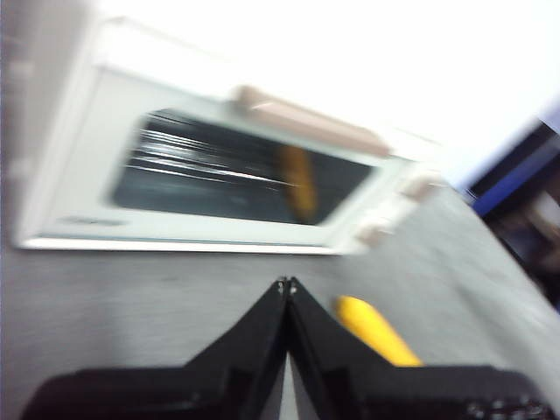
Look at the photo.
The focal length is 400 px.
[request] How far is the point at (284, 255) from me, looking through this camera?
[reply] 0.455m, roughly.
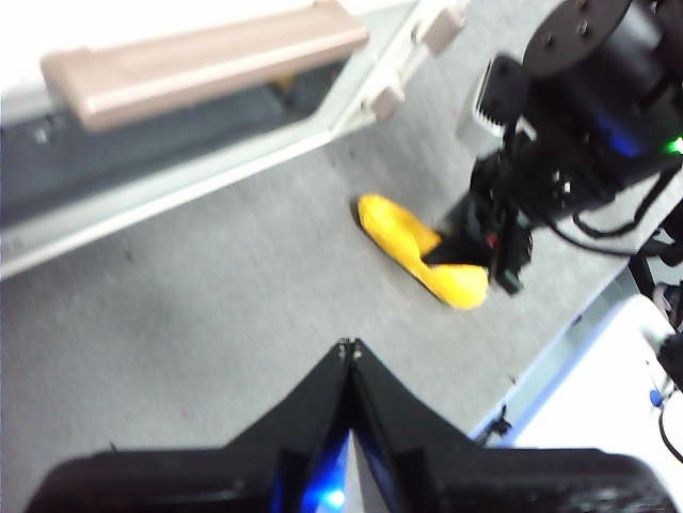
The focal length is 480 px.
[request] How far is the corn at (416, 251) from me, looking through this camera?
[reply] 0.400m, roughly.
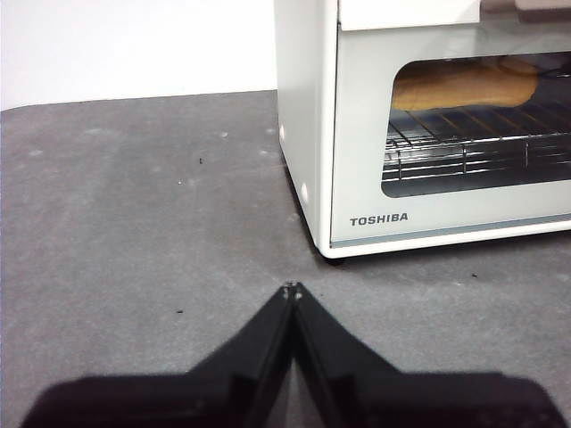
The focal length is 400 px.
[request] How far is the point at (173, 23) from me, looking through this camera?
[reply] 0.631m, roughly.
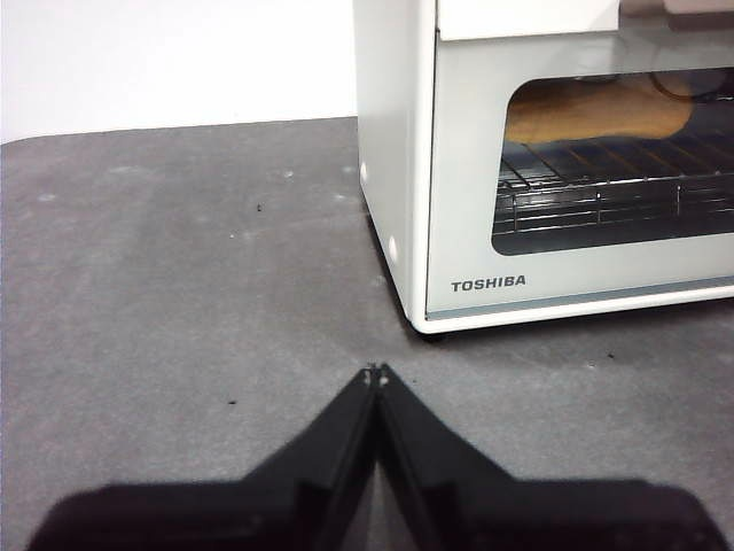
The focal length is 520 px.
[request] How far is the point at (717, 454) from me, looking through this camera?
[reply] 0.243m, roughly.
